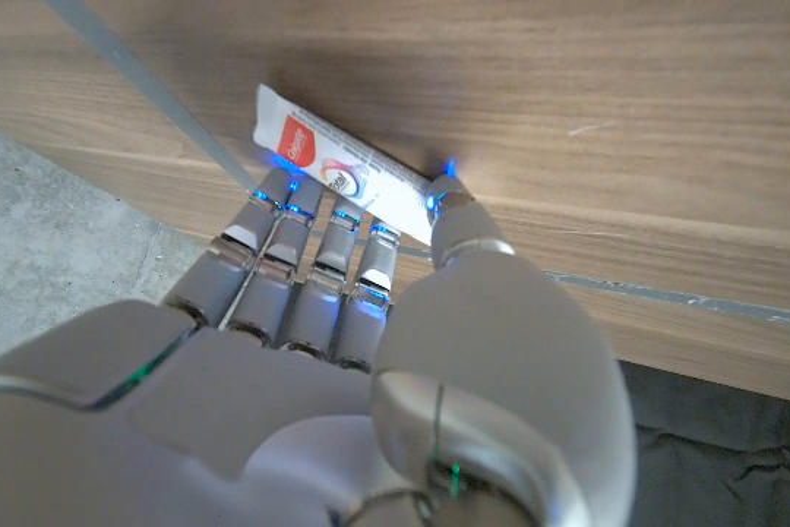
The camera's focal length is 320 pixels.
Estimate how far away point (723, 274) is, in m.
0.156
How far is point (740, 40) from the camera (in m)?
0.069
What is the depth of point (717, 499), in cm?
42.1
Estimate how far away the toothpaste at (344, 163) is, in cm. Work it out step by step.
Physical size ≈ 2.0 cm
Edge pixels: (330, 188), (358, 141)
Size in pixels = sqrt((358 - 330)^2 + (188 - 141)^2) = 55 px
Depth = focal length * physical size / size in pixels = 320 * 2.0 / 55 = 11.6 cm
